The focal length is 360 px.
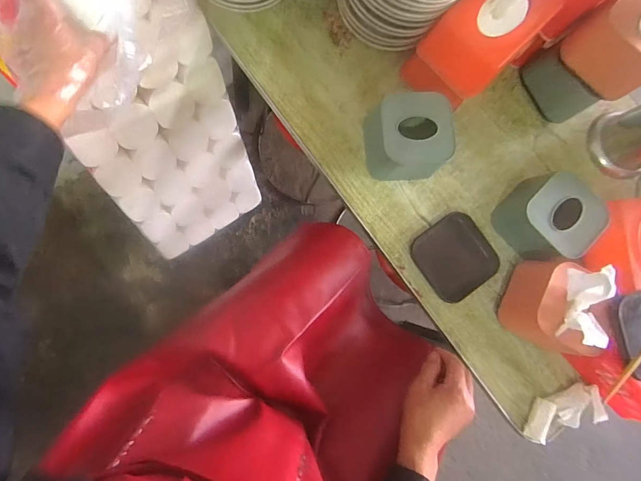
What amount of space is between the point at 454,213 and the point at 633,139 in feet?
1.046

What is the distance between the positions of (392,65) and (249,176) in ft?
1.339

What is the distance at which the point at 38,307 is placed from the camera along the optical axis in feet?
2.827

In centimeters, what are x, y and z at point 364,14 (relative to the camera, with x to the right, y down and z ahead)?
(6.2, -33.1, 53.9)

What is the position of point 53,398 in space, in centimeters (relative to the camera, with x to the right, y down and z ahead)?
(-67.4, 39.8, 84.1)

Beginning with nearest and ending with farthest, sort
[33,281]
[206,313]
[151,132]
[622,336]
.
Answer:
[206,313]
[622,336]
[151,132]
[33,281]

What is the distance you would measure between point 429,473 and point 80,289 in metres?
0.899

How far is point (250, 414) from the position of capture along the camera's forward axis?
0.457 meters

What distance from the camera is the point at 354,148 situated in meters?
0.593

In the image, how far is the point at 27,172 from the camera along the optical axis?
32.8 cm

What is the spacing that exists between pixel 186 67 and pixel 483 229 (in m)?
0.572

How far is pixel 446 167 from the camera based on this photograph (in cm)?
62.6

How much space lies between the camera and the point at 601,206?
594mm

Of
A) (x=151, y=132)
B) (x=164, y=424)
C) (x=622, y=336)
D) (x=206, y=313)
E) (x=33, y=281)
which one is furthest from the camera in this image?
(x=33, y=281)

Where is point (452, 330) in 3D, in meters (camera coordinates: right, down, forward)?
(0.204, 0.141, 0.594)

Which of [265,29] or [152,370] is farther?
[265,29]

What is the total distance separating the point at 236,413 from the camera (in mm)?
449

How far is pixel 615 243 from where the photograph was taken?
1.908 ft

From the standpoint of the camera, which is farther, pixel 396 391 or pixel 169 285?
pixel 169 285

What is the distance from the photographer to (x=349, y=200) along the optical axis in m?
0.587

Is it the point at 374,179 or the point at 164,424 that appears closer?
the point at 164,424

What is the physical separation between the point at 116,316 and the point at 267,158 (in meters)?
0.596

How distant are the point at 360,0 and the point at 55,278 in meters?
0.950
